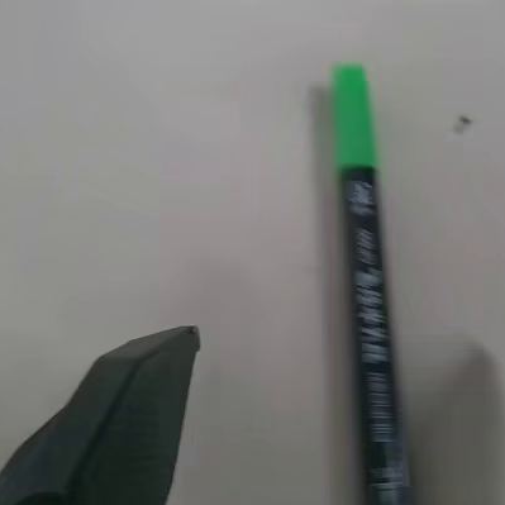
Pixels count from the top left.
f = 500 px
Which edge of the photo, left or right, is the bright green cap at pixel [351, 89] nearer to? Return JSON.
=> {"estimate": "right"}
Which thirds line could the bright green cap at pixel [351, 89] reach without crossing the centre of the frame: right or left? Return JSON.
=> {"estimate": "right"}
